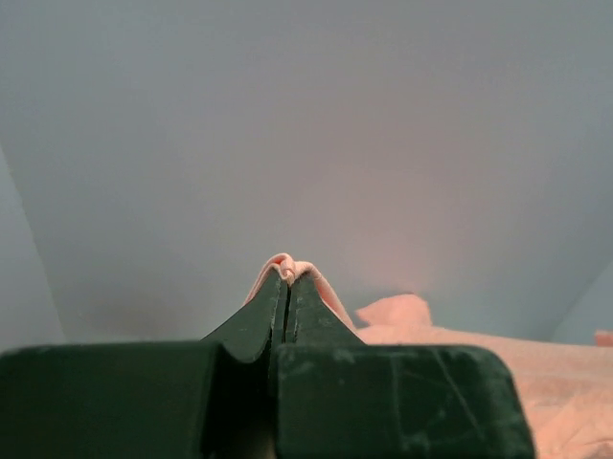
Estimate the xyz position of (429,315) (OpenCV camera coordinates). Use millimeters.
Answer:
(282, 188, 877)

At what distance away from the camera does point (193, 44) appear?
491mm

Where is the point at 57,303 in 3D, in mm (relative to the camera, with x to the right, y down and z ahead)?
(-493, 135, 728)

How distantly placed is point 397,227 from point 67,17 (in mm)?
589

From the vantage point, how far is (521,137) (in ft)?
2.046

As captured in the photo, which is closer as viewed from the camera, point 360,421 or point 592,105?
point 360,421

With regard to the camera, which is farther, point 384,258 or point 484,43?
point 384,258

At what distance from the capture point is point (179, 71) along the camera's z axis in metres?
0.509

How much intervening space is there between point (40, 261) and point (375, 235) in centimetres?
60.7

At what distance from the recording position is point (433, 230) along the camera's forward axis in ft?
2.388

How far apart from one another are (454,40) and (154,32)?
1.326 feet

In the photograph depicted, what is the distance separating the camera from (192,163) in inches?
23.36

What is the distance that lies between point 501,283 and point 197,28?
0.777 metres

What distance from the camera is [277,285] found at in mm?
120

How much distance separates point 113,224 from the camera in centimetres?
64.2

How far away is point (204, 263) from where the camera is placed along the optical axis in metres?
0.713

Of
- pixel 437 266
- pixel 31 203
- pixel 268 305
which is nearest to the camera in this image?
pixel 268 305

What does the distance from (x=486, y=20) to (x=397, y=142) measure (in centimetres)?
20.2

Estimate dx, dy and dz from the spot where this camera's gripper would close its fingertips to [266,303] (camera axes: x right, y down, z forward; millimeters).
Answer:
(-6, 3, -46)

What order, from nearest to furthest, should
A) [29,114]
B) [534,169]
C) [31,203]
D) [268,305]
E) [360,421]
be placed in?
1. [360,421]
2. [268,305]
3. [29,114]
4. [31,203]
5. [534,169]

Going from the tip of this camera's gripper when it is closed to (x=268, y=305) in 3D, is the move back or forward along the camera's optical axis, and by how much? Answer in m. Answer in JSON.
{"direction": "back", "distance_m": 0.047}

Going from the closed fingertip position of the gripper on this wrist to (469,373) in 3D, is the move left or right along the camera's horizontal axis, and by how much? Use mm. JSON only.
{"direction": "right", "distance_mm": 20}

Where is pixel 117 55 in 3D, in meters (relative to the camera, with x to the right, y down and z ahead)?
(-0.253, -0.236, 0.489)

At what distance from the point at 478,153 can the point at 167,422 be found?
0.692 m

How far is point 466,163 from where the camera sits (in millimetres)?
644

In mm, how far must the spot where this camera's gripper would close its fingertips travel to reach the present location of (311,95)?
456

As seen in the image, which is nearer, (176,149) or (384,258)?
(176,149)
